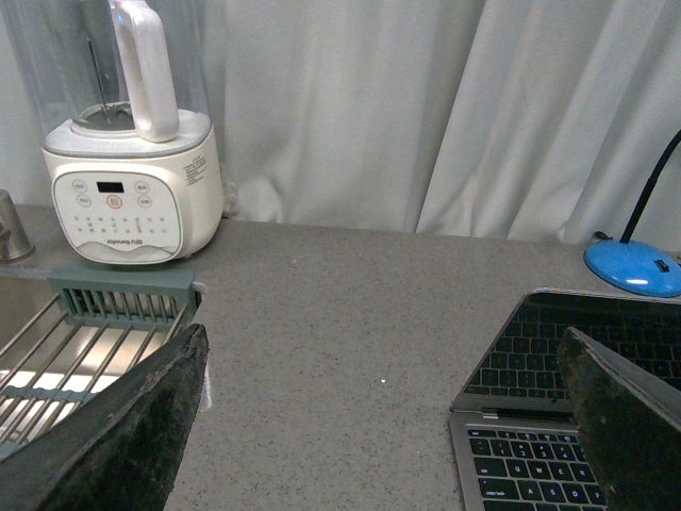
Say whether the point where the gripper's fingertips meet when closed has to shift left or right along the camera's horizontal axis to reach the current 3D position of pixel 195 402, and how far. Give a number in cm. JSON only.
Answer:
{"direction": "left", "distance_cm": 4.2}

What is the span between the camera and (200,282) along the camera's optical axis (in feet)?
1.861

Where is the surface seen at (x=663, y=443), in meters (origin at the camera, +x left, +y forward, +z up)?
(-0.053, 0.069, -0.030)

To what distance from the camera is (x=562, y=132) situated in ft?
1.975

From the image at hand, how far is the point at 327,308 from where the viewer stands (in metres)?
0.539

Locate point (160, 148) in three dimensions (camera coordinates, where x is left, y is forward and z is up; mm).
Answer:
(215, 504, 135)

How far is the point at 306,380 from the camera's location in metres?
0.441

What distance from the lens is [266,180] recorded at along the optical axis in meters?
0.719

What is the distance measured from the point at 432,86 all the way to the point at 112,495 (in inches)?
24.10

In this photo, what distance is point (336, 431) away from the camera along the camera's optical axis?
39.2 cm

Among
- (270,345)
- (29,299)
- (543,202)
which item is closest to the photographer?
(270,345)

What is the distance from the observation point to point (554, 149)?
617 millimetres

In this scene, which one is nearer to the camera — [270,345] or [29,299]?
[270,345]

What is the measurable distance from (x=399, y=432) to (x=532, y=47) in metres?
0.510

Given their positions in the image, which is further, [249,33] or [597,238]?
[597,238]

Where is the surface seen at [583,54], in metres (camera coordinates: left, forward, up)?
(-0.320, 0.553, 0.271)

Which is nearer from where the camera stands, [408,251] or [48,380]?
[48,380]

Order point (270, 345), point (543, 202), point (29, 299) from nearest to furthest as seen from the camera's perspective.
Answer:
point (270, 345)
point (29, 299)
point (543, 202)

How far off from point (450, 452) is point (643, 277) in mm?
431

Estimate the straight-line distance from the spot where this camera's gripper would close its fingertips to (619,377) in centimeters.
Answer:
4.8

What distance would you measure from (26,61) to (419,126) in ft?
1.603

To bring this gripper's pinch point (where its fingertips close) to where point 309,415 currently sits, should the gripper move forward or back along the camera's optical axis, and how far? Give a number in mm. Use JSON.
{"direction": "forward", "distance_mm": 303}

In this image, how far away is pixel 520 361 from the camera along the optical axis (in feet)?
1.079

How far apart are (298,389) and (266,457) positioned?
0.258ft

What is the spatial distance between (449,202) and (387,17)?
286 mm

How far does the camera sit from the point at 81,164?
0.489 m

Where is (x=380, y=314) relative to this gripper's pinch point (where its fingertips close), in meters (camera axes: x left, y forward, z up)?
(-0.040, 0.431, -0.048)
